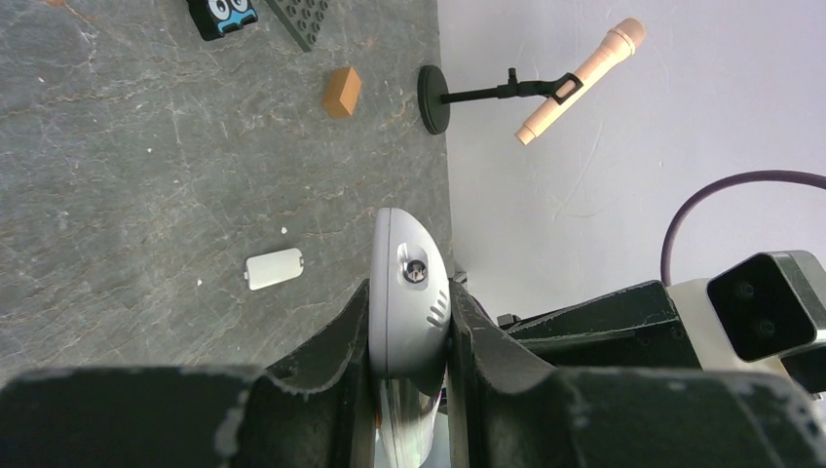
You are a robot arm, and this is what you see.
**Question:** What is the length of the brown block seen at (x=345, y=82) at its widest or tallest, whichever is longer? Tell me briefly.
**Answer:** around 2.2 inches

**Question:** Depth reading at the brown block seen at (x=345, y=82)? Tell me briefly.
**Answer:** 17.4 inches or so.

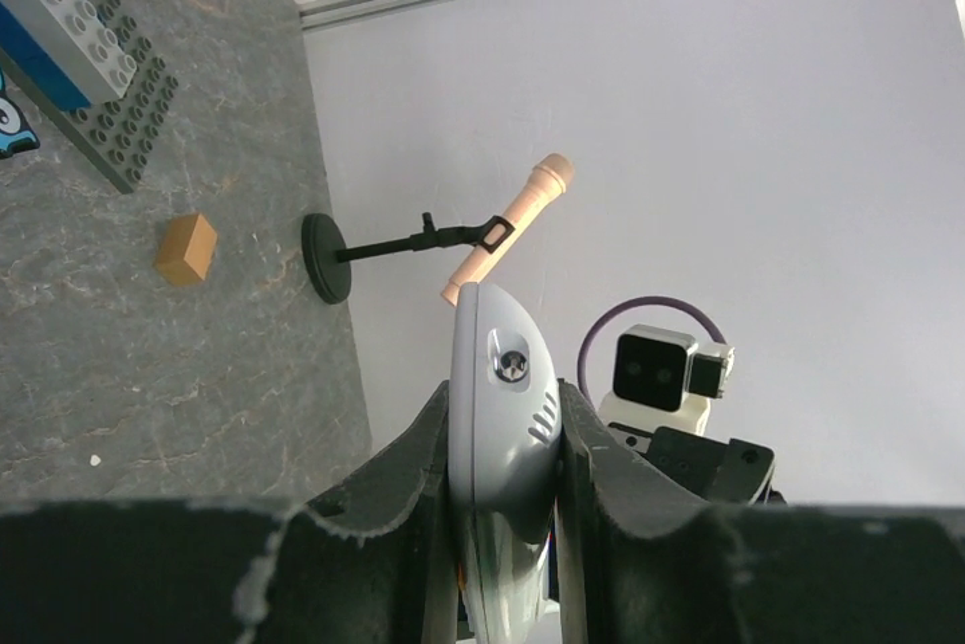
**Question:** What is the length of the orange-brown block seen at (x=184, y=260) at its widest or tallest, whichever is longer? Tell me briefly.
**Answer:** around 2.2 inches

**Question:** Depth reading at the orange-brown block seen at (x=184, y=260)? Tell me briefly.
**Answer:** 16.1 inches or so.

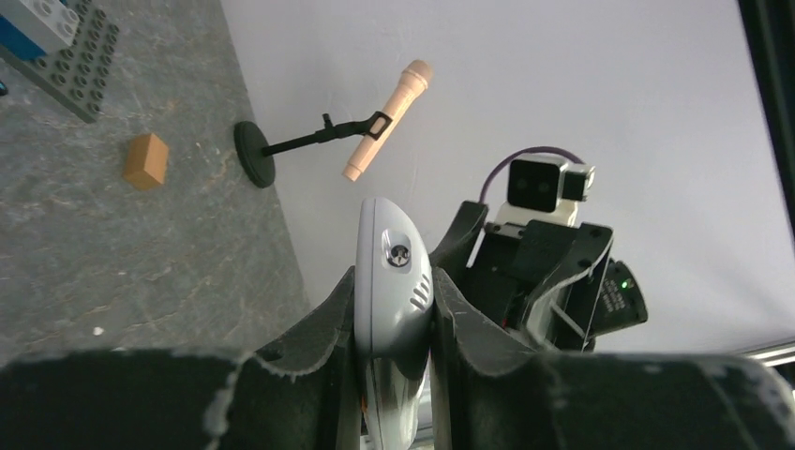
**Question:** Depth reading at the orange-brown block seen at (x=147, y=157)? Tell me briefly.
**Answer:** 15.0 inches or so.

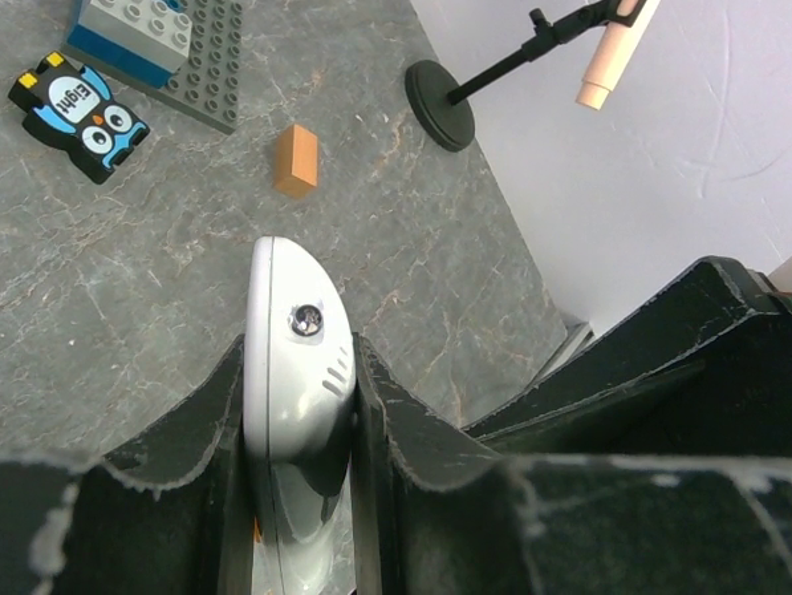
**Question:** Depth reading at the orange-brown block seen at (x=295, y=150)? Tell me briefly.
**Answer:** 17.3 inches or so.

